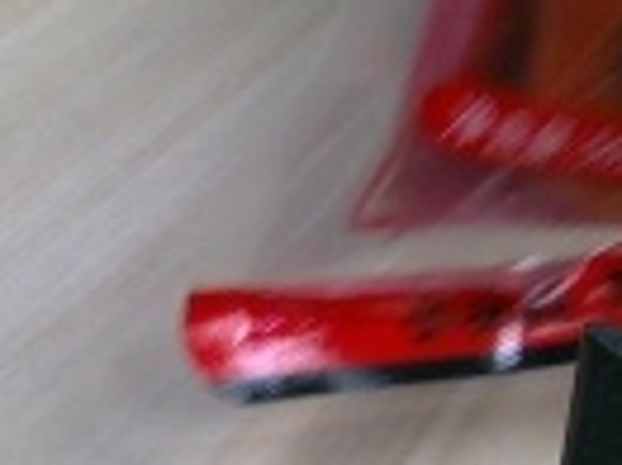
Operator: Along the viewing direction, how far away is pixel column 372, row 438 (inches)? Answer in JSON.
Robot: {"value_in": 6.2}
Operator: Calculate the distance from pixel column 372, row 438 to pixel column 130, row 11. Give it in inches. Answer in JSON.
Robot: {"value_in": 3.7}
Operator: From the camera's point of view, is pixel column 405, row 400 more than 3.2 inches away? Answer in JSON.
Robot: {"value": true}
Operator: Q: distance between pixel column 125, row 334 and pixel column 7, row 49 (inches)? Answer in JSON.
Robot: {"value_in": 2.5}
